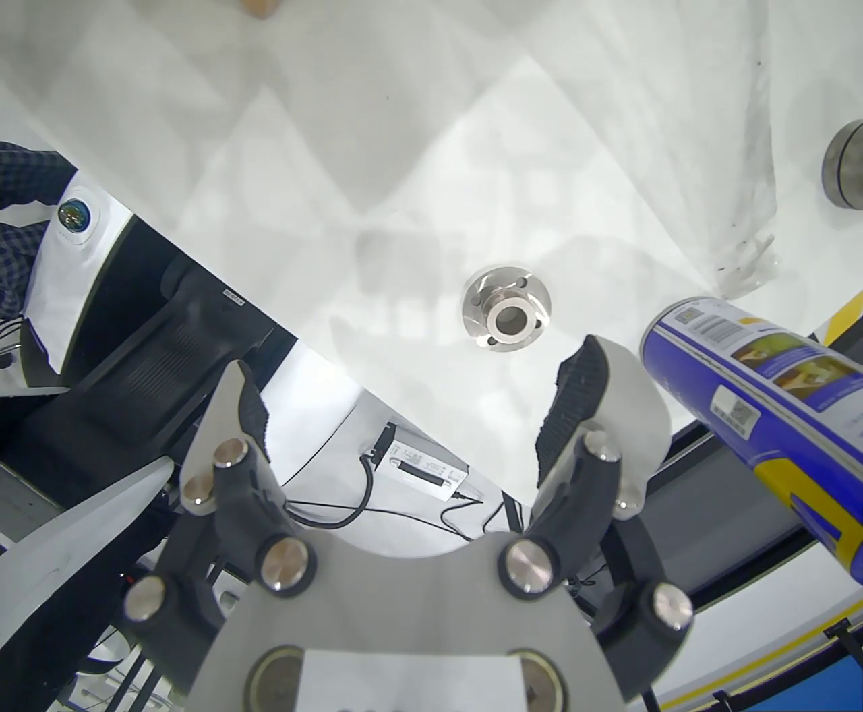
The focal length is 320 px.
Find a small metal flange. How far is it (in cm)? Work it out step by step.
Position in the image: (506, 319)
Edge pixels: (460, 309), (551, 309)
Size in the image = 551 - 460 = 91 px
True size: about 5.8 cm
Depth = focal length * true size / size in the image = 320 * 5.8 / 91 = 20.4 cm
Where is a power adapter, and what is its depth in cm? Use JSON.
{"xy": [427, 470], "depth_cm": 95.6}
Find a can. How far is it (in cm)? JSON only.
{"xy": [749, 399], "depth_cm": 13.4}
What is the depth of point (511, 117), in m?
0.169
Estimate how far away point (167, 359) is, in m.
0.539
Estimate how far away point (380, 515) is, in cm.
109.0
